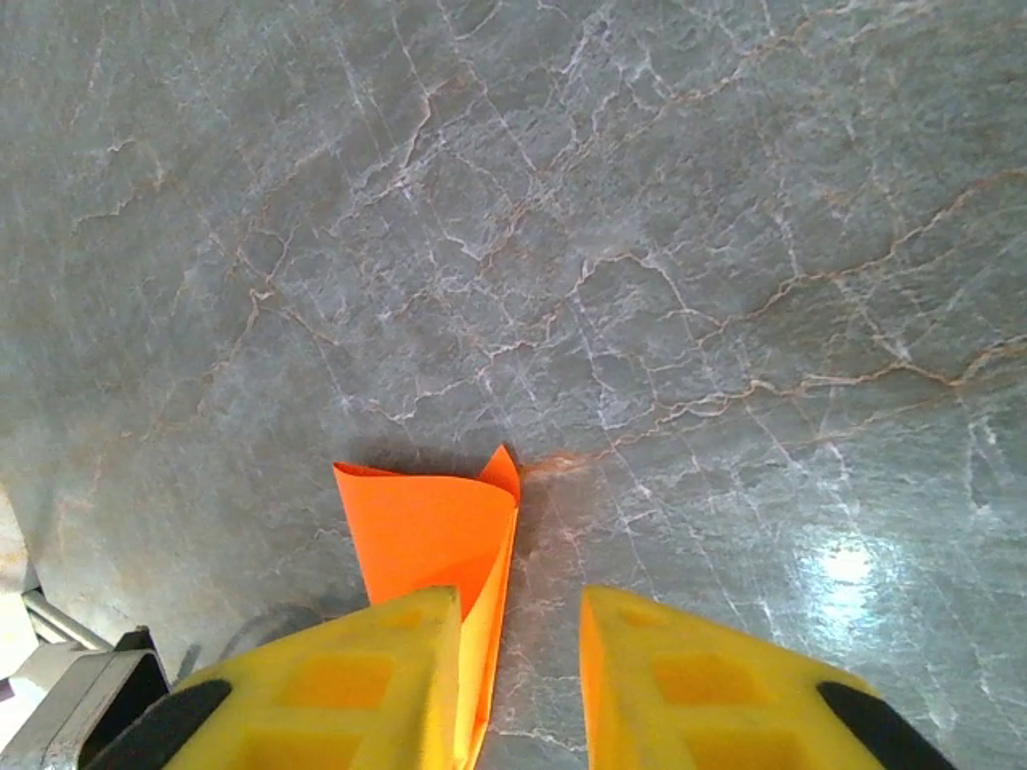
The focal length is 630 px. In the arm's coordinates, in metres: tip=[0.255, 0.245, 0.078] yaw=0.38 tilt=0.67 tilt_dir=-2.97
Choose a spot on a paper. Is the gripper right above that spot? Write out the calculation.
Paper: pixel (426, 530)
Where the gripper would land: (691, 466)
Offset right in the picture ≈ -0.075 m
Offset up in the picture ≈ -0.040 m
Picture right, in the arm's axes = (cos(yaw), sin(yaw)) = (cos(0.38), sin(0.38)) = (0.929, 0.371)
Picture up, in the arm's axes = (-sin(yaw), cos(yaw)) = (-0.371, 0.929)
Move = offset right × picture right + offset up × picture up = -0.075 × (0.929, 0.371) + (-0.040) × (-0.371, 0.929) = (-0.055, -0.065) m
Goal = tip + move = (0.255, 0.245) + (-0.055, -0.065) = (0.200, 0.180) m
Length of the move = √((-0.055)² + (-0.065)²) = 0.085 m
Lined up (within 0.02 m)? 0.085 ≥ 0.02, so no
